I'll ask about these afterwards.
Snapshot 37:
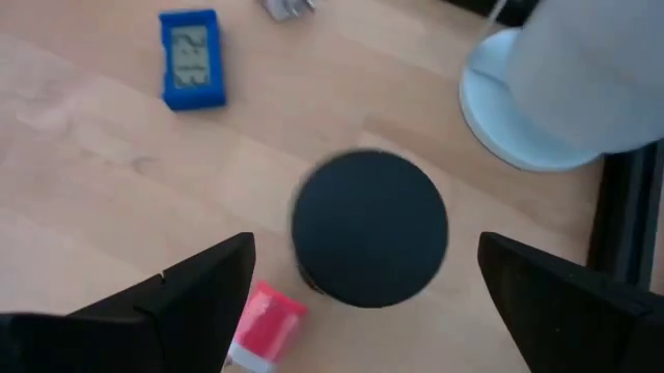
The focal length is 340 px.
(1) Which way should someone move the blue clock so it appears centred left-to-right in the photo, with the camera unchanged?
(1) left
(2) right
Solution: (2)
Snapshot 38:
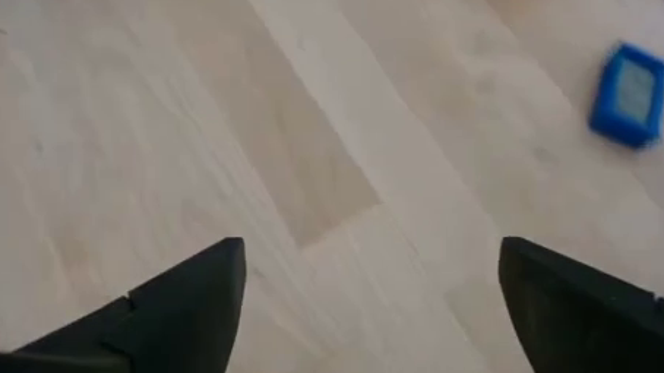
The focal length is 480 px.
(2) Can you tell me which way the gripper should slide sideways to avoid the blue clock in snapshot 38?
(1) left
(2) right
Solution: (1)
